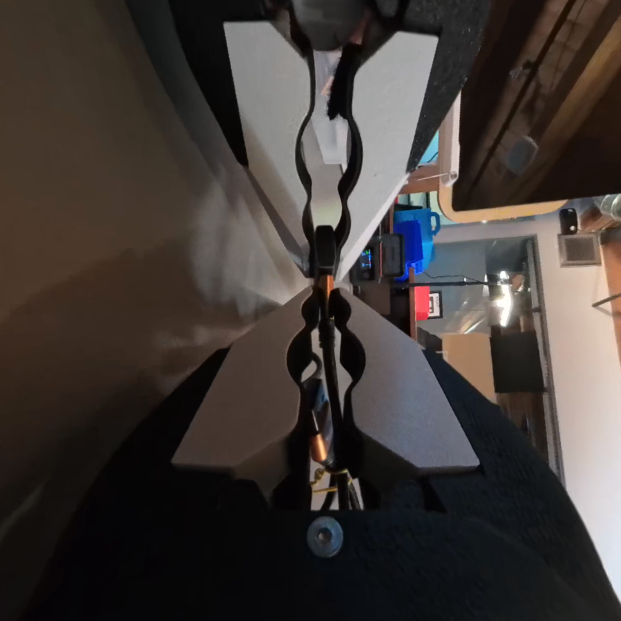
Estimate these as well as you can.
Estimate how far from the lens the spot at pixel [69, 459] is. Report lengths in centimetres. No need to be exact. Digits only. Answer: 8
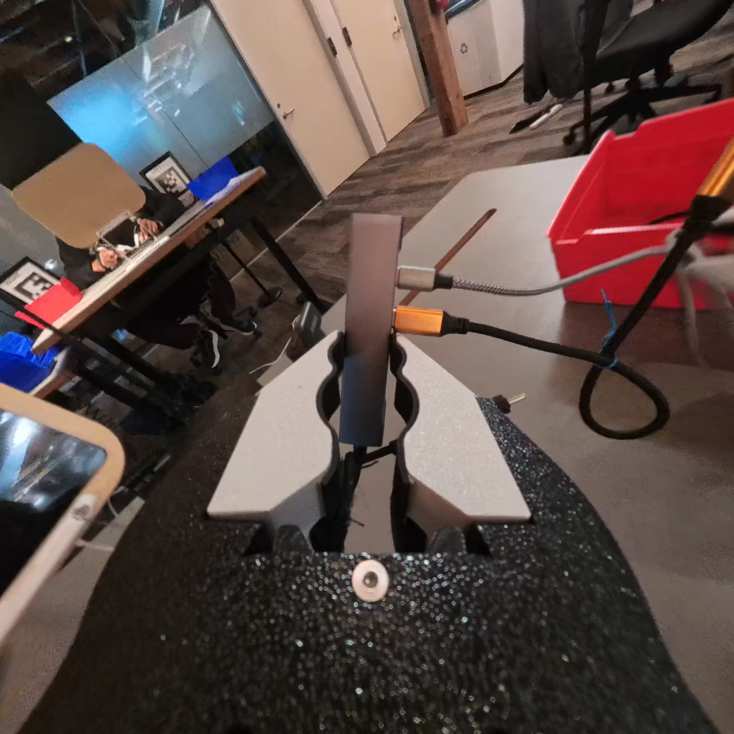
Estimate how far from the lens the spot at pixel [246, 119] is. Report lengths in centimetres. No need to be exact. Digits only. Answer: 320
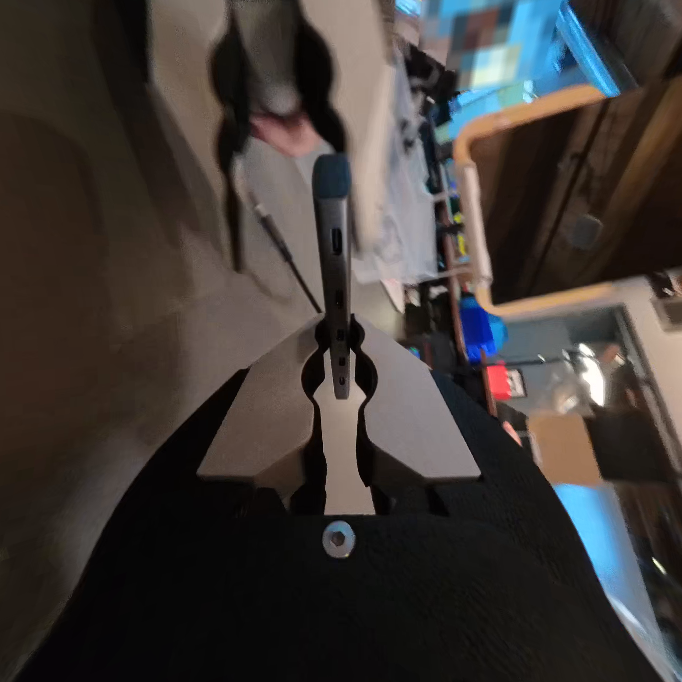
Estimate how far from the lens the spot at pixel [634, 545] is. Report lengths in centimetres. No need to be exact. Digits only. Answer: 268
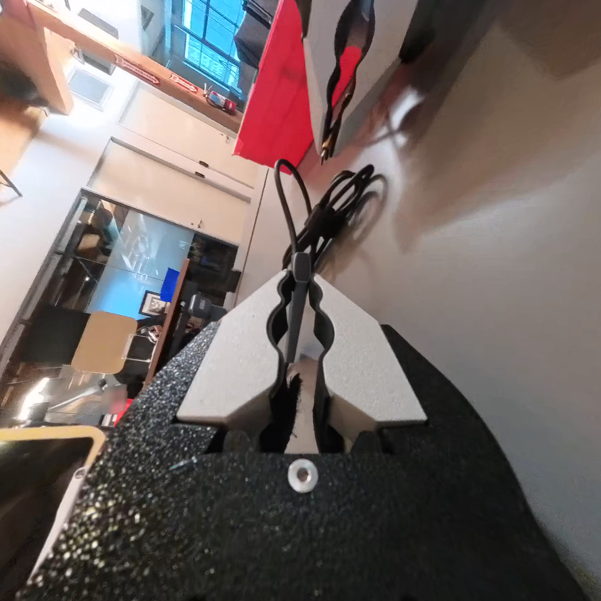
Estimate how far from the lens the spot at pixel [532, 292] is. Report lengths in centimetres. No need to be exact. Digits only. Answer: 9
